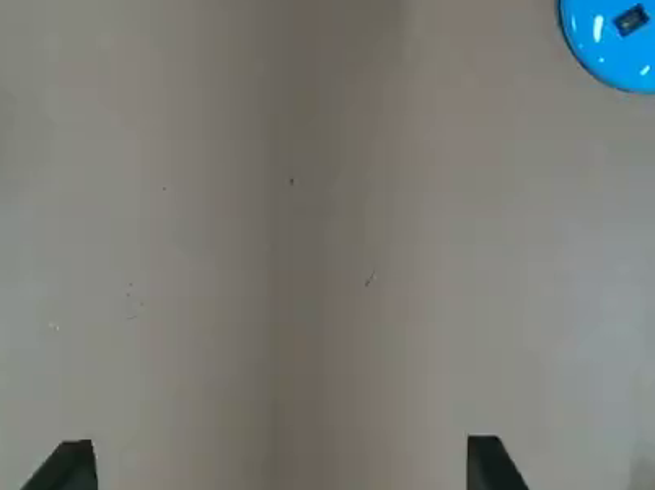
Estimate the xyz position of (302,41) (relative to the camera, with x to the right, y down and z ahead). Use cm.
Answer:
(-1.9, -15.7, 48.1)

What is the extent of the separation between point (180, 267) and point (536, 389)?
1.005ft

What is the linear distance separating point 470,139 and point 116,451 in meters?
0.39

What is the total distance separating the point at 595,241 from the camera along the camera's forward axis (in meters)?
0.50

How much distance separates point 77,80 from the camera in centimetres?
48.4

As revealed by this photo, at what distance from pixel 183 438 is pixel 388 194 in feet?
0.86

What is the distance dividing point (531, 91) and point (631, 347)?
0.22 metres

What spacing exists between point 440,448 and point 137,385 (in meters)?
0.26

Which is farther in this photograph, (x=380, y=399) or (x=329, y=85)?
(x=380, y=399)

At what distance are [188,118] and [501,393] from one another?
1.100 feet

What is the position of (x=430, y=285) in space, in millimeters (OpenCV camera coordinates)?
(83, 32, 508)

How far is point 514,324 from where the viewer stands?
51.3 centimetres

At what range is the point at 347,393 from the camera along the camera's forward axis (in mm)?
520

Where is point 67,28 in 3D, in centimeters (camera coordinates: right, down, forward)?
(-20.1, -16.8, 47.9)

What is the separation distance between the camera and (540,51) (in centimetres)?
48.3

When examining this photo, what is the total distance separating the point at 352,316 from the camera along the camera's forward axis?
511 millimetres

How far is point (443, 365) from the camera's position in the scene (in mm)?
517

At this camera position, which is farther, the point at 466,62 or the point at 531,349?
the point at 531,349

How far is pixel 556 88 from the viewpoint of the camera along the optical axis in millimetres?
487

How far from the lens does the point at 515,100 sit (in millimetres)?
488
